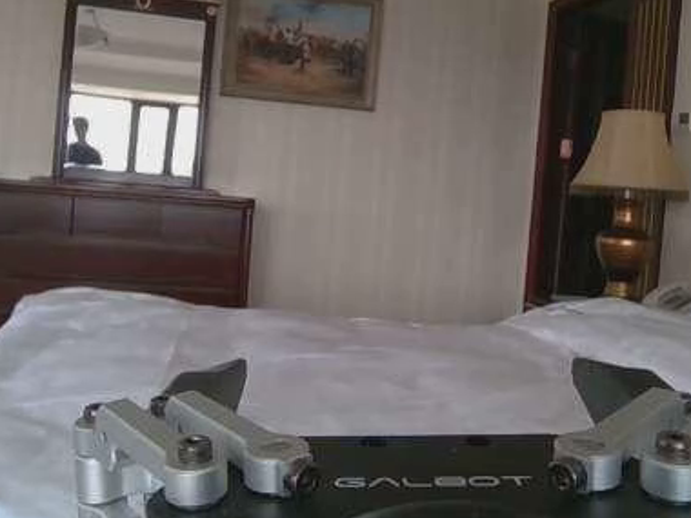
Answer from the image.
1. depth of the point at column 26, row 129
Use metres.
Around 3.43 m
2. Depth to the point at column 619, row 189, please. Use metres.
Around 2.57 m
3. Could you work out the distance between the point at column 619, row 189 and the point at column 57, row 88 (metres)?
Around 2.60 m
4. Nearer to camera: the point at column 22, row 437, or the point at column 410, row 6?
The point at column 22, row 437
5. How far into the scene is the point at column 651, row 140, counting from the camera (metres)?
Around 2.55 m
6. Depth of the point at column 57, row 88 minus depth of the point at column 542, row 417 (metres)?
Around 2.45 m
